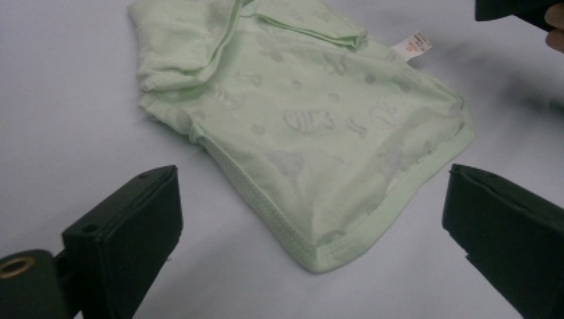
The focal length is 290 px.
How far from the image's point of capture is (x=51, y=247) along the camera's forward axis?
0.369 ft

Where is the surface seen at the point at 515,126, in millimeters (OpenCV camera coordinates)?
(192, -27, 236)

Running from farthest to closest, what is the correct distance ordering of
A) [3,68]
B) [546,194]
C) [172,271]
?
[546,194], [3,68], [172,271]

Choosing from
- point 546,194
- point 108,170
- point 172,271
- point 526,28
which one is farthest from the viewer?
point 526,28

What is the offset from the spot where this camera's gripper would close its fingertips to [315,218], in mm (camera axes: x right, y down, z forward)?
(7, 22, 31)

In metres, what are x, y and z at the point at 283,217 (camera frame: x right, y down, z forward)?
(0.001, 0.027, 0.136)

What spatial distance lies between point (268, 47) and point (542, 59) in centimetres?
33.6

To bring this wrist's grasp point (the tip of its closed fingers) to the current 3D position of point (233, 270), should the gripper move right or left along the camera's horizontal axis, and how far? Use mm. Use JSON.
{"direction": "left", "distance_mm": 30}

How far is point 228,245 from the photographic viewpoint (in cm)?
12.8

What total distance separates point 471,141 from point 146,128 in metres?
0.22

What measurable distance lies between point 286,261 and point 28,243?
103 millimetres

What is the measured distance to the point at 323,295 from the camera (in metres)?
0.12

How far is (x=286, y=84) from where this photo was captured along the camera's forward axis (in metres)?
0.20

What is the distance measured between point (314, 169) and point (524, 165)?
0.16 meters

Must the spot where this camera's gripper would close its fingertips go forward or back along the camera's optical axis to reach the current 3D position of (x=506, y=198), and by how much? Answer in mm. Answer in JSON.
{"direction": "back", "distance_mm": 43}

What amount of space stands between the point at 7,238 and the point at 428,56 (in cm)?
32.6

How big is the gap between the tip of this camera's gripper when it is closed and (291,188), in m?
0.04

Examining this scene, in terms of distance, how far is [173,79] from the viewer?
0.522 feet

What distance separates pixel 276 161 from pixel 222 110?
0.156 feet

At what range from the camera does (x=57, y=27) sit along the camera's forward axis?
19.0 cm

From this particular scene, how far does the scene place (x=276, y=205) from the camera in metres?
0.14

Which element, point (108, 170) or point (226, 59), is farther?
point (226, 59)

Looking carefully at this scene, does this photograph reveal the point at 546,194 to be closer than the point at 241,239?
No

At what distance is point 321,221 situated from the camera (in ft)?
0.47

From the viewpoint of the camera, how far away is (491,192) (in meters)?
0.07

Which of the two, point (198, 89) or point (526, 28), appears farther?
point (526, 28)

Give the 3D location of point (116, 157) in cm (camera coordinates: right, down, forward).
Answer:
(-8.2, -0.1, 14.2)
